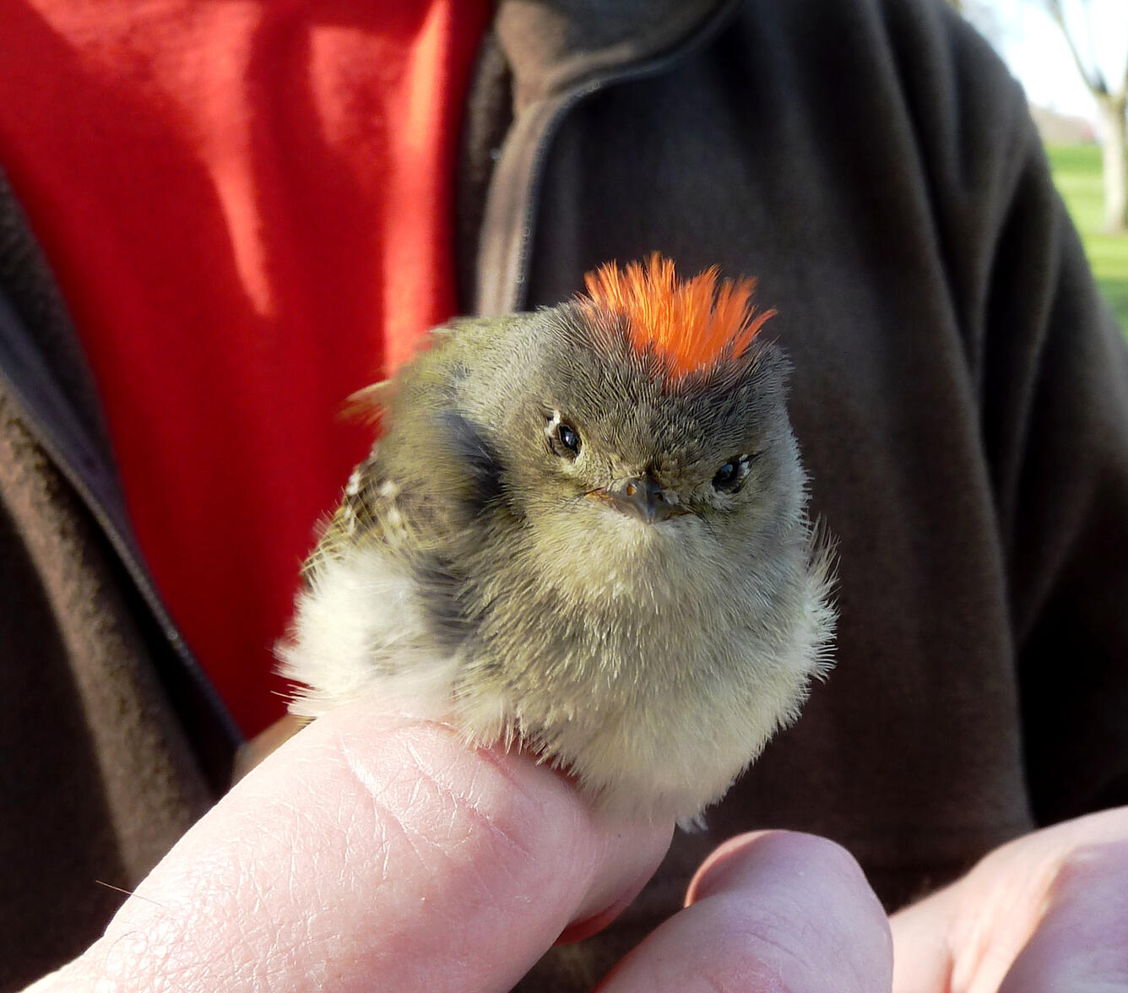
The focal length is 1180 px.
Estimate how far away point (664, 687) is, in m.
0.080
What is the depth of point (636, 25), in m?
0.105
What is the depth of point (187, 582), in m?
0.108
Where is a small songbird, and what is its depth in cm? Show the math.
Pixel: (581, 544)
Edges: (311, 715), (779, 349)
Apparent size = √((779 - 311)² + (715 - 349)²) = 594 px
Real size ≈ 4.2 cm
Depth = focal length · real size / apparent size = 1180 · 4.2 / 594 = 8.3 cm
